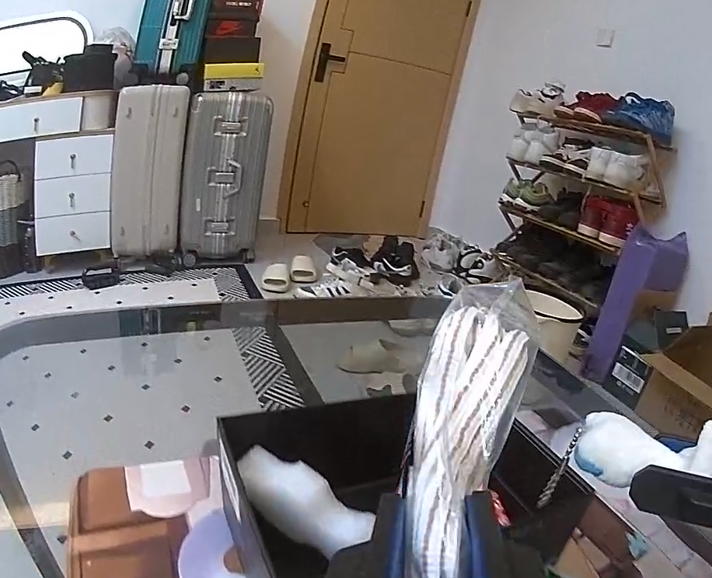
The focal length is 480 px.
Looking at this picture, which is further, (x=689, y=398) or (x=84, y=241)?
(x=84, y=241)

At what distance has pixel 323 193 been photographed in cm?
262.1

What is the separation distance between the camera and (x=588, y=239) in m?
1.563

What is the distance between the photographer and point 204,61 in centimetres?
178.9

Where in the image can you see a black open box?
(255,489)

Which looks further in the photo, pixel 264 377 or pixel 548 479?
pixel 264 377

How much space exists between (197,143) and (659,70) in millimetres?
1817

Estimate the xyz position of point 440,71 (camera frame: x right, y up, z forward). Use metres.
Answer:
(0.430, 1.284, 2.560)

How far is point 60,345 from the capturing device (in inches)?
17.40

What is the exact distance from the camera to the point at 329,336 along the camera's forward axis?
0.541 m

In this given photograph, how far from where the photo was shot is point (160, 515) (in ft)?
0.839

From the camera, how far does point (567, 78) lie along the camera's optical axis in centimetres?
190.6

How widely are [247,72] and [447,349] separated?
204.2 centimetres

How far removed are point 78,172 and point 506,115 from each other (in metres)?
2.006

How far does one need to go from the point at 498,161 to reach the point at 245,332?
2.153m

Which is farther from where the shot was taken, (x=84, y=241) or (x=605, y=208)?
(x=84, y=241)

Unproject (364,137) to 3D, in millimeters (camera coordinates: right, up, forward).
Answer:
(22, 844, 2575)

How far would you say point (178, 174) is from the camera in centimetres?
182.5
